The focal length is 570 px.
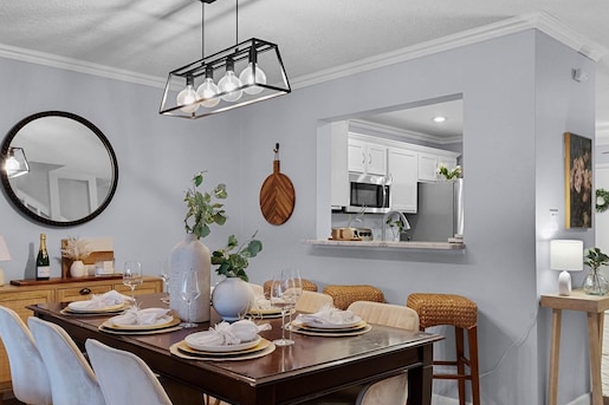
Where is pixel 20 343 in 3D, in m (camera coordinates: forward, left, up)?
(2.47, 1.25, -0.62)

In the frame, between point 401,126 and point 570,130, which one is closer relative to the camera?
point 570,130

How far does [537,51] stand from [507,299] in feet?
4.88

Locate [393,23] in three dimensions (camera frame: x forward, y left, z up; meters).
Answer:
(3.48, -0.53, 1.08)

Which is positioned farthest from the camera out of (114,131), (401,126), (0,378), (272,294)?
(401,126)

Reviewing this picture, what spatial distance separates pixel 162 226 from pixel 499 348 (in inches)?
108

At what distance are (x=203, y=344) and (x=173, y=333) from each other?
394 millimetres

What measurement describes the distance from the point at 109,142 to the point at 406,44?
2.31 meters

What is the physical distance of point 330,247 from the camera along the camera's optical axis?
449 centimetres

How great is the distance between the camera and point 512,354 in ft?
11.4

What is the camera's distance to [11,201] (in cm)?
386

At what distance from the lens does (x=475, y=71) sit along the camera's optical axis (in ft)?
12.0

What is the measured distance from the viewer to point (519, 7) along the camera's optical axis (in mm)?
3256

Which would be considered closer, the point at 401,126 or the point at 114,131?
the point at 114,131

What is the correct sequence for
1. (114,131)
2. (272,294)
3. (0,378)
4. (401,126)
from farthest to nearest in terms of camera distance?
(401,126) > (114,131) > (0,378) > (272,294)

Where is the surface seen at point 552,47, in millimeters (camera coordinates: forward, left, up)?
(3607, -1532, 956)

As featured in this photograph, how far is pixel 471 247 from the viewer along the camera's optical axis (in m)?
3.66

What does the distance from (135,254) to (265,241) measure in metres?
1.12

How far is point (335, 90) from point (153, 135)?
1.53 m

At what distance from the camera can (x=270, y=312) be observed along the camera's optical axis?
2.64 meters

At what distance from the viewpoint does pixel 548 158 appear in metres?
3.52

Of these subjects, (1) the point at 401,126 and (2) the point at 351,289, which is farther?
(1) the point at 401,126

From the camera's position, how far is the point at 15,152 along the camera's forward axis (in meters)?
3.88
